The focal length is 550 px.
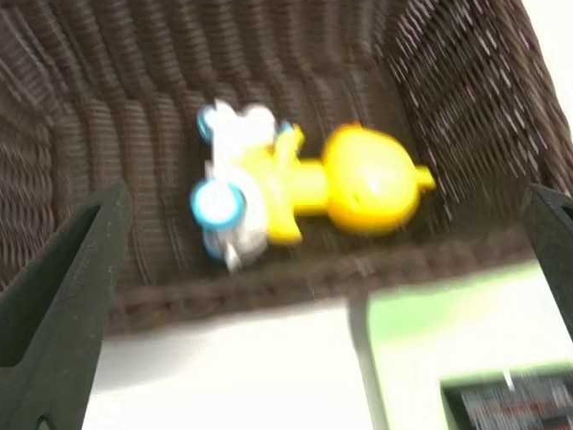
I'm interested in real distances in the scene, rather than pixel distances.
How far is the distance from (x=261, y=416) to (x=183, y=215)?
12.4 centimetres

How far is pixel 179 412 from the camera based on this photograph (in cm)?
29.6

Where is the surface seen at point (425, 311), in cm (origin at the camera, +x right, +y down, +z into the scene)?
(8.0, 5.6, 31.6)

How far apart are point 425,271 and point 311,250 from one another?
9.8 cm

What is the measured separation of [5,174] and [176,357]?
0.447 ft

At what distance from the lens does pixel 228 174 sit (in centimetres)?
27.7

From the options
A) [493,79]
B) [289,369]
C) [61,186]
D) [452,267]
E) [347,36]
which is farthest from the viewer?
[347,36]

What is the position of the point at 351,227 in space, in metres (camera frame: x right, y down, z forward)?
(0.034, 0.006, 0.289)

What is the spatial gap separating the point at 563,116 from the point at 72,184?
27.2cm

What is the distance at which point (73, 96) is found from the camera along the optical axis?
34.9 cm

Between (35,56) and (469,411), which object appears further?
(35,56)

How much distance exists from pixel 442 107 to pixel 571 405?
179mm

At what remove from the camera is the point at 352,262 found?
226mm

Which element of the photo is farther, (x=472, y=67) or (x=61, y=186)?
(x=61, y=186)

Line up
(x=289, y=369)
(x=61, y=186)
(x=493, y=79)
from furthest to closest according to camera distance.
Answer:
(x=61, y=186) → (x=289, y=369) → (x=493, y=79)

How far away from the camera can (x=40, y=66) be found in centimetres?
32.4

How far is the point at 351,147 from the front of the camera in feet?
0.94

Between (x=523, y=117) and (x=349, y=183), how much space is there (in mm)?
89

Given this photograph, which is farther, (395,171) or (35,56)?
(35,56)

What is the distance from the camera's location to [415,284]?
0.743 ft

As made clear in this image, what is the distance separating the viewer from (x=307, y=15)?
0.33 meters

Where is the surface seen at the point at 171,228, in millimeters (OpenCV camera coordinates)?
(-68, 8, 325)

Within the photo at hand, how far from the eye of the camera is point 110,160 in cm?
33.8
